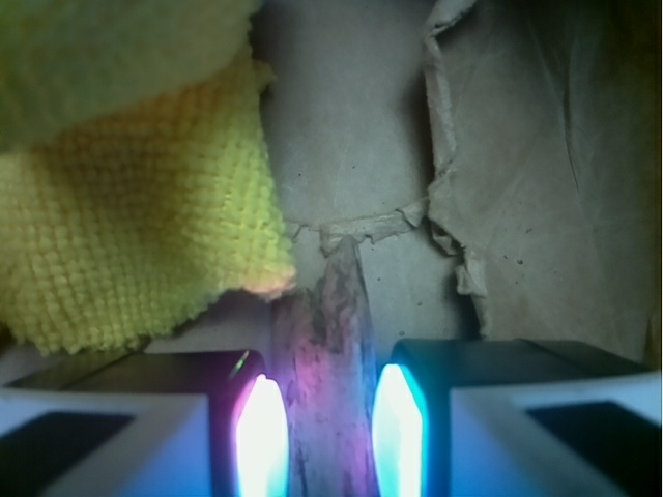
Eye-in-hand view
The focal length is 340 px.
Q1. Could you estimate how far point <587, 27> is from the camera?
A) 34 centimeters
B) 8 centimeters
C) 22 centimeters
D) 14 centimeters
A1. B) 8 centimeters

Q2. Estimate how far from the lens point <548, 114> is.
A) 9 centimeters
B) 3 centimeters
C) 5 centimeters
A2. A) 9 centimeters

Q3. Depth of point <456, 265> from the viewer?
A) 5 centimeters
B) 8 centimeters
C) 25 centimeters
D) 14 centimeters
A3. B) 8 centimeters

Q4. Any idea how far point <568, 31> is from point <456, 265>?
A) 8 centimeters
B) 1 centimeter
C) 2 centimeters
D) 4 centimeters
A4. A) 8 centimeters

